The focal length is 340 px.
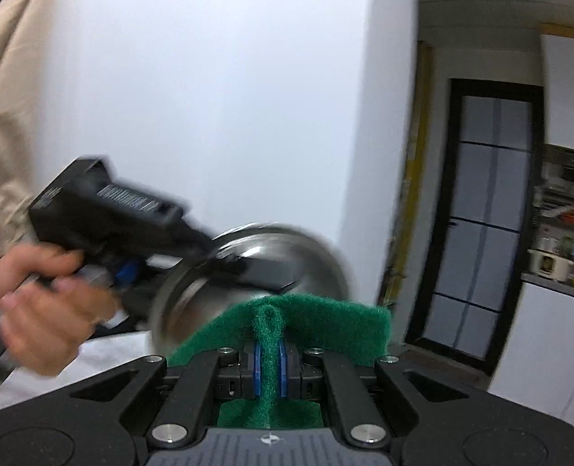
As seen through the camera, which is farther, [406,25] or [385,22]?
[406,25]

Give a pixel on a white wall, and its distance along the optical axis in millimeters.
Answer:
[206, 97], 848 millimeters

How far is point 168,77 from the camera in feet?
2.484

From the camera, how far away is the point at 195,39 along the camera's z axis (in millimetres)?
772

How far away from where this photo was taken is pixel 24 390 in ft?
0.671

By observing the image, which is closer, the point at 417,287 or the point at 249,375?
the point at 249,375

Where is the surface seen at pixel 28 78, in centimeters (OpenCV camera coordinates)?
(-43.8, -27.7, 40.9)

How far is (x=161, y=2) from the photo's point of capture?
0.673 m

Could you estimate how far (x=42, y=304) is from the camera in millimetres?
157

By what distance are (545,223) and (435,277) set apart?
85.0 cm

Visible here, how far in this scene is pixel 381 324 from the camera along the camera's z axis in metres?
0.121

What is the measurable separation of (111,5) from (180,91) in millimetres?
306

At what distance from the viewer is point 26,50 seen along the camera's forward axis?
0.387 m

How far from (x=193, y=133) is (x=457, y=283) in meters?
1.899

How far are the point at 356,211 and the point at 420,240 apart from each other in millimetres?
1650

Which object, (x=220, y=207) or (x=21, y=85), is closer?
(x=21, y=85)

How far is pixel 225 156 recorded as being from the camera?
87.6 cm

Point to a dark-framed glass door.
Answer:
(483, 228)

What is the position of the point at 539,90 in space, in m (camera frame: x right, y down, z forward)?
(1.636, -0.951, 1.586)
